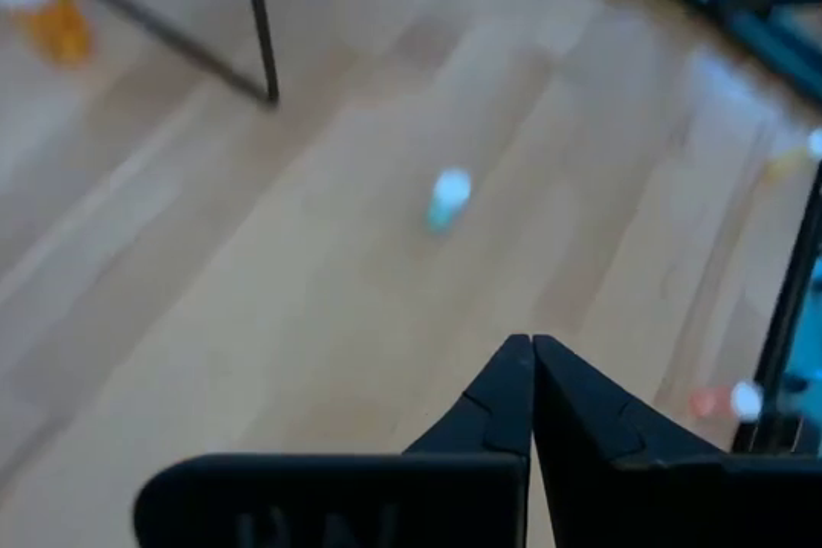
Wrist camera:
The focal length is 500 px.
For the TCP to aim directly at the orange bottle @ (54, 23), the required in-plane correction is 307 millimeters to the left and 107 millimeters up.
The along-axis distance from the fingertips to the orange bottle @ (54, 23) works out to 283 millimeters.
